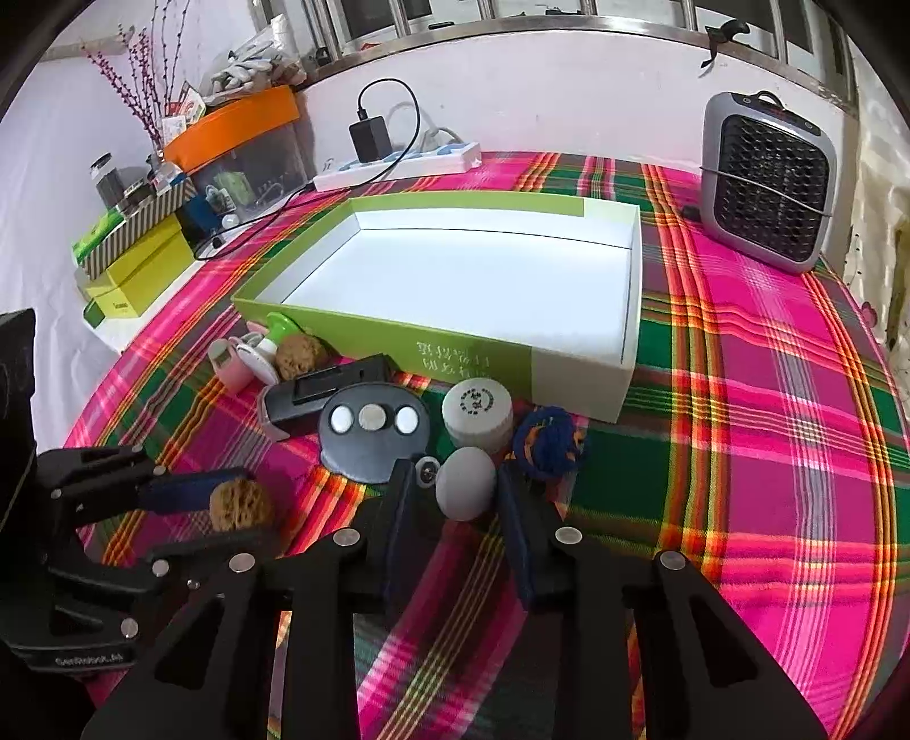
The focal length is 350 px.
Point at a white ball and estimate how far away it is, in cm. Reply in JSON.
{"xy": [466, 479], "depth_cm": 11.1}
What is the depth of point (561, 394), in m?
0.134
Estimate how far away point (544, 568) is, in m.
0.070
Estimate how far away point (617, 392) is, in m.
0.119
